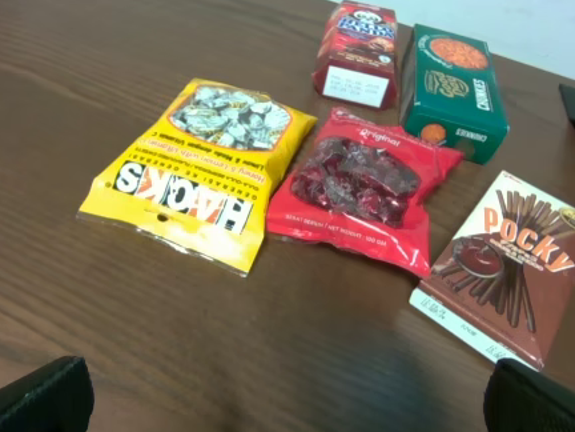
Prompt: If something is placed just left of the yellow packet @ (185,187) in the picture, is it on the side of the yellow packet @ (185,187) that faces the red snack packet @ (345,203)?
Response: no

Prompt: Is it wrong to say the red snack packet @ (345,203) isn't to the left of the yellow packet @ (185,187)?
Response: no

